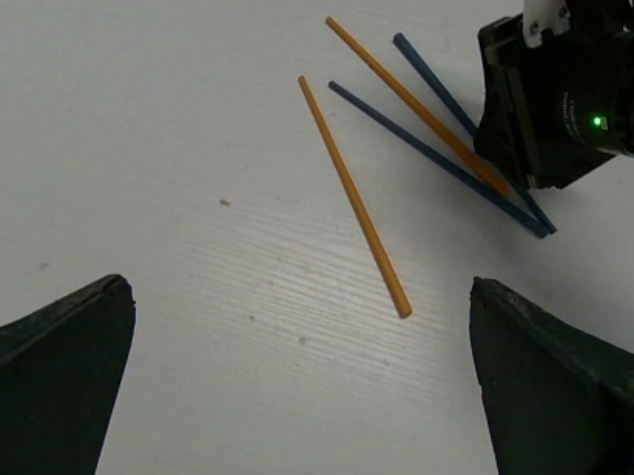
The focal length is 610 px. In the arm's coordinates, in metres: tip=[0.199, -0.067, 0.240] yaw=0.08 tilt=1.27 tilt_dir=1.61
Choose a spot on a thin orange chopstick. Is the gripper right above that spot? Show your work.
Thin orange chopstick: at (404, 310)
Going straight down, the gripper lands at: (265, 393)
Gap right in the image ≈ 0.085 m
Gap up in the image ≈ 0.052 m
Image right, in the arm's axes = (cos(yaw), sin(yaw)) = (cos(0.08), sin(0.08)) = (0.997, 0.080)
Image up, in the arm's axes = (-sin(yaw), cos(yaw)) = (-0.080, 0.997)
Move = gap right * image right + gap up * image up = 0.085 * (0.997, 0.080) + 0.052 * (-0.080, 0.997) = (0.081, 0.059) m
Goal = tip + move = (0.199, -0.067) + (0.081, 0.059) = (0.280, -0.008) m
Length of the move = sqrt(0.081^2 + 0.059^2) = 0.100 m
Lined up (within 0.02 m)? 0.100 >= 0.02, so no
